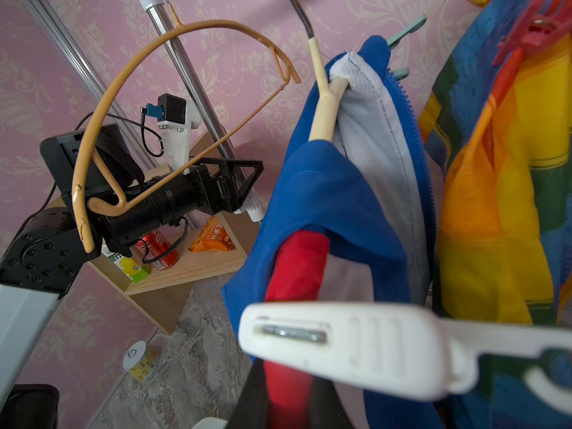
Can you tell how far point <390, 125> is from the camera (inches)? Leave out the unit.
6.3

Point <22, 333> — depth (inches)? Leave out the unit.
9.7

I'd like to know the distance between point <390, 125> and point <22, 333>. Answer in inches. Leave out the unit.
15.3

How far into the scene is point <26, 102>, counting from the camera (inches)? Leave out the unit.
24.1

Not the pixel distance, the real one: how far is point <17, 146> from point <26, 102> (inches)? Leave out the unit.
4.4

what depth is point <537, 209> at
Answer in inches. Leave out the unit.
5.7

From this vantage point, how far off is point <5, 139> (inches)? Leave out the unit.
22.8

